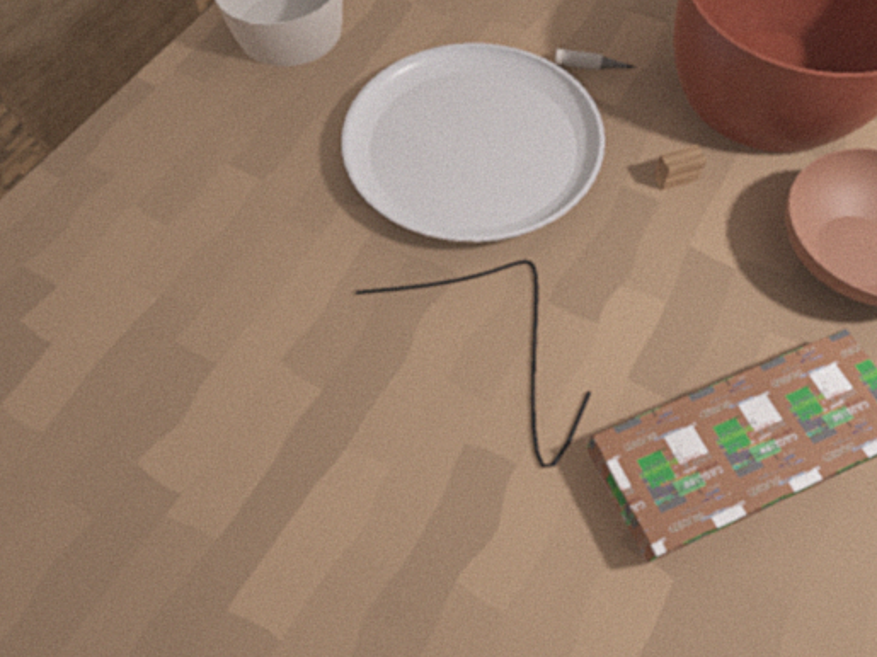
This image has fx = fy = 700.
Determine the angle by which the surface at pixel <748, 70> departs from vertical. around 1 deg
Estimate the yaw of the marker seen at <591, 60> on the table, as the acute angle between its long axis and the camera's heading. around 72 deg
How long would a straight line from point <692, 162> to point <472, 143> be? around 0.219 meters
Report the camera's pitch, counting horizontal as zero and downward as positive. around 61 deg
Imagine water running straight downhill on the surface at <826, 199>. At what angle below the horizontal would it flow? around 31 deg
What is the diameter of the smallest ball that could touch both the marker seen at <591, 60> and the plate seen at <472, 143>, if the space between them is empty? around 0.021 meters
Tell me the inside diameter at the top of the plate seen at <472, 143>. around 0.255 meters
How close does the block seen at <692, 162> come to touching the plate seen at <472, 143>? around 0.053 meters
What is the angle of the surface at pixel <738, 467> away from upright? around 90 deg
